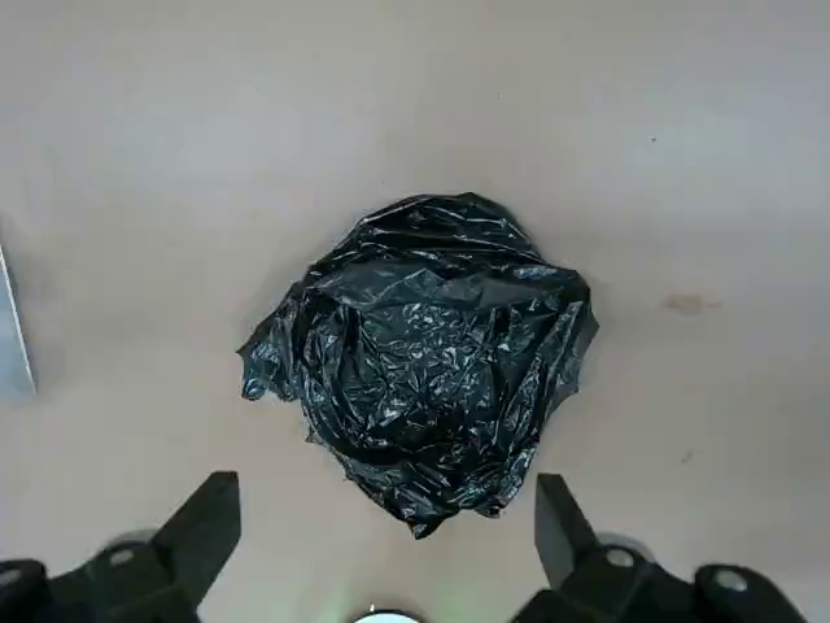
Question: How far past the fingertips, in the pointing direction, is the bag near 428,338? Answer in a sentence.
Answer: The forward distance from the fingertips along the gripper's pointing direction to the bag near 428,338 is 44.1 cm.

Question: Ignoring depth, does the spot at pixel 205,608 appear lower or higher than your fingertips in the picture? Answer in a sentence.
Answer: In the picture, the spot at pixel 205,608 appears lower than the fingertips.

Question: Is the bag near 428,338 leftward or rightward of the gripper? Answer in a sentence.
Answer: Horizontally, the bag near 428,338 is offset from the gripper to the right.

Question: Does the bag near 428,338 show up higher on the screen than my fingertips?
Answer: Yes.

